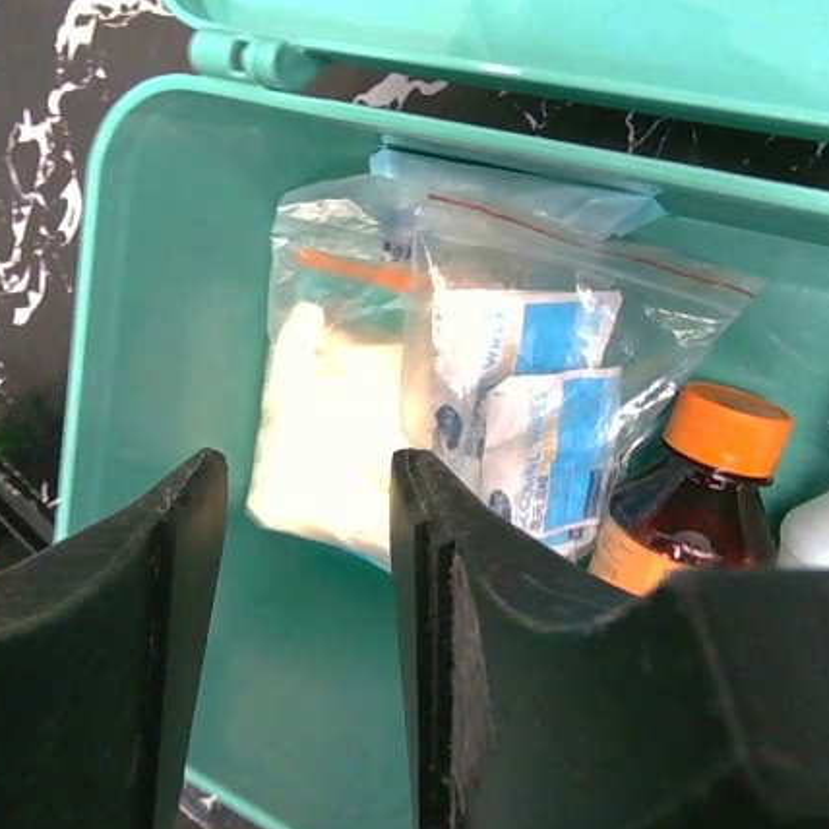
**Question:** In a top-to-bottom list of what's in the photo, would the medicine kit be placed ahead of the orange cap at (723,427)? Return JSON.
**Answer:** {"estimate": "yes"}

**Question:** If I push the medicine kit from its right side, will it move toward the centre or away from the centre of the photo? Return JSON.
**Answer:** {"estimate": "toward the centre"}

**Question:** If the medicine kit slid a bit leftward in the camera's view, would the room between it and the gripper become smaller or larger? Return JSON.
**Answer:** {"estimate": "smaller"}

**Question:** If a gradient fades the image to black at its bottom edge, which of the orange cap at (723,427) or the medicine kit would be dimmed more? Return JSON.
**Answer:** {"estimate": "the orange cap"}

